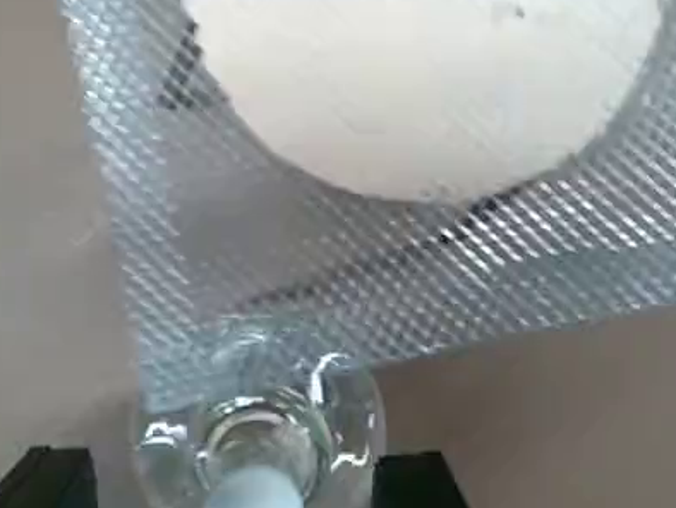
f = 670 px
Input: What's the length of the vector from the point at (16, 323) to the tripod at (414, 76)? Measure in cm. Round it. Leave out the unit.
Output: 19
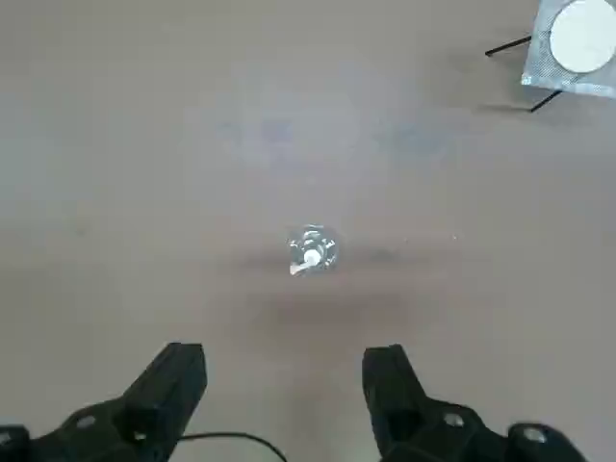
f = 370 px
Input: What's the length of the vector from the point at (536, 64) to the tripod at (570, 47)? Measure in cm. Round it. Leave out the unit.
Output: 4
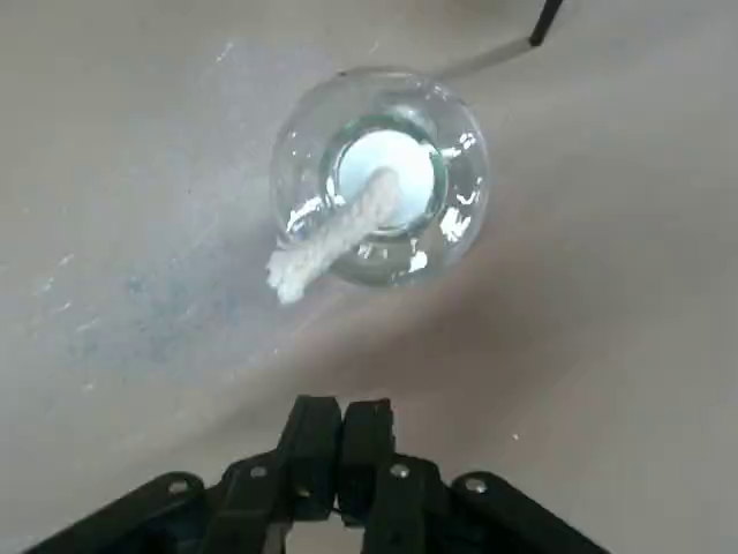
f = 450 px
Input: What's the length of the vector from the point at (306, 331) to the point at (474, 24)? Measure in cm. Round it. Leave out the unit.
Output: 16
